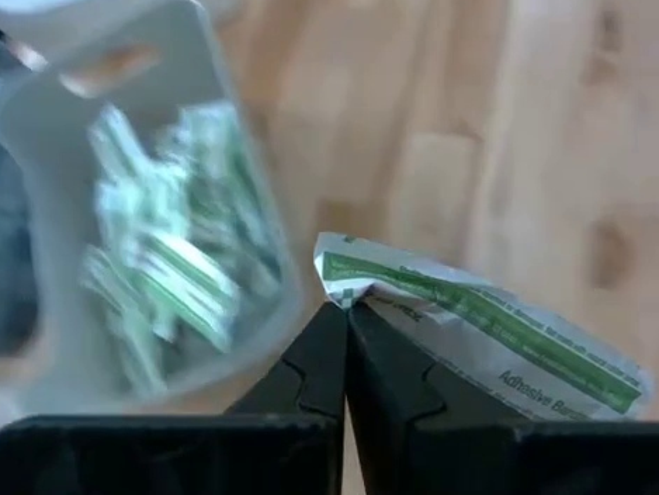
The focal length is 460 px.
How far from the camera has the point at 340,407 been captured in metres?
0.062

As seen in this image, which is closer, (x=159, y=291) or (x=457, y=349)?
(x=457, y=349)

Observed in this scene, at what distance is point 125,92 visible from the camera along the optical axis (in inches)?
10.86

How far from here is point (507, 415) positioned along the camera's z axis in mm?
61

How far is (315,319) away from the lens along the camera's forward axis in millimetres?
95

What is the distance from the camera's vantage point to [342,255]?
10.5 cm

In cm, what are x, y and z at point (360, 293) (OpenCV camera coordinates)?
(0.7, 1.0, 10.2)

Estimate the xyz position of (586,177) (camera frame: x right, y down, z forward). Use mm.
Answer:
(132, -36, 240)

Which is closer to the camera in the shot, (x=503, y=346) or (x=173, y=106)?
(x=503, y=346)

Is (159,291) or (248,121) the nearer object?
(159,291)

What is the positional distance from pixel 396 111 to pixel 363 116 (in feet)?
0.067

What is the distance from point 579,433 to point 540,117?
0.831ft

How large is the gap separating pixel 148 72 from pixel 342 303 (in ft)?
0.761

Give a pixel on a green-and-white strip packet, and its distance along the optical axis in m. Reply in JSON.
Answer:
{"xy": [486, 333], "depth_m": 0.101}

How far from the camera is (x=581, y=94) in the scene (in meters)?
0.252

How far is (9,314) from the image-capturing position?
0.937 ft

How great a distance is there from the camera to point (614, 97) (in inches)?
9.76

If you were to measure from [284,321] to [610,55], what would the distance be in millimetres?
228
